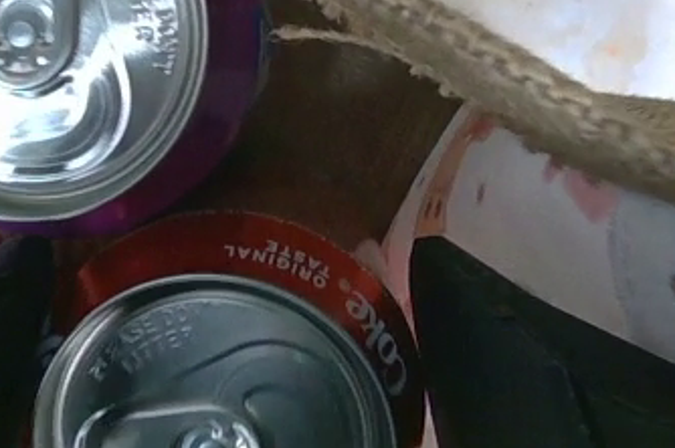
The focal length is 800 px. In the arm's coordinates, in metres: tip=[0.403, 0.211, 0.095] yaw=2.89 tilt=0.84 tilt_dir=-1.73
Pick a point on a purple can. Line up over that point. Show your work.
Purple can: at (57, 67)
Where the gripper would land: (232, 251)
Gap right in the image ≈ -0.020 m
Gap up in the image ≈ 0.032 m
Image right, in the arm's axes = (cos(yaw), sin(yaw)) = (cos(2.89), sin(2.89)) = (-0.969, 0.249)
Image up, in the arm's axes = (-sin(yaw), cos(yaw)) = (-0.249, -0.969)
Move = gap right × image right + gap up × image up = -0.020 × (-0.969, 0.249) + 0.032 × (-0.249, -0.969) = (0.011, -0.036) m
Target = tip + move = (0.403, 0.211) + (0.011, -0.036) = (0.414, 0.175) m
Distance to move = √(0.011² + (-0.036)²) = 0.038 m
Lined up to begin with (within 0.02 m)? 0.038 ≥ 0.02, so no
